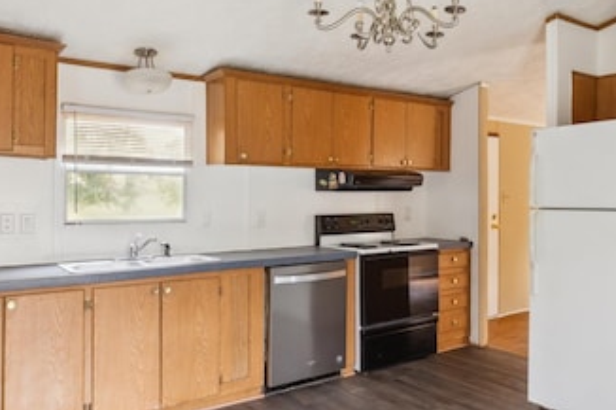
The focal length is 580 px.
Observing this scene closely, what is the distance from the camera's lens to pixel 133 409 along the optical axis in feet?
11.8

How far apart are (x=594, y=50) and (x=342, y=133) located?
1.99m

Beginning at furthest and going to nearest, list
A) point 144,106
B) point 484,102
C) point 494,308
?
1. point 494,308
2. point 484,102
3. point 144,106

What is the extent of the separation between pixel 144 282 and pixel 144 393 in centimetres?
65

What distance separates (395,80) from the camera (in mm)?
4785

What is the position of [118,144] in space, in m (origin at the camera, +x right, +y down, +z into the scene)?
(-1.19, -0.39, 4.09)

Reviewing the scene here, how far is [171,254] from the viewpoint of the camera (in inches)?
166

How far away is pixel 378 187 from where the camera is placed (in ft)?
16.2

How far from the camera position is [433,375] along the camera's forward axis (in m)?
4.31

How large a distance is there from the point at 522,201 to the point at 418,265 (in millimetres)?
2341

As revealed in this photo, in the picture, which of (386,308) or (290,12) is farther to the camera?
(386,308)

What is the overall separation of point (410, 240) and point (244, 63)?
210 centimetres

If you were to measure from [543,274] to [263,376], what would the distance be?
1.99 metres

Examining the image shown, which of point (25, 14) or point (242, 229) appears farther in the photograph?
point (242, 229)

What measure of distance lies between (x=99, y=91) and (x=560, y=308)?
3197 mm

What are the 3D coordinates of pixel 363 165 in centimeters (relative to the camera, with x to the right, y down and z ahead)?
(48, -33, 480)

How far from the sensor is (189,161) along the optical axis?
14.2ft

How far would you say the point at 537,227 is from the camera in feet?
11.4

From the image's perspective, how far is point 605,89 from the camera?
12.5ft

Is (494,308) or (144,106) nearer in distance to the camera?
(144,106)

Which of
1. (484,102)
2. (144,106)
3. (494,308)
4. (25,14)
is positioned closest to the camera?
(25,14)

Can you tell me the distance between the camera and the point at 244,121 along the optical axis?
13.8 ft

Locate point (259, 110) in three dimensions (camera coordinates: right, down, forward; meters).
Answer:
(-0.31, -0.67, 4.27)
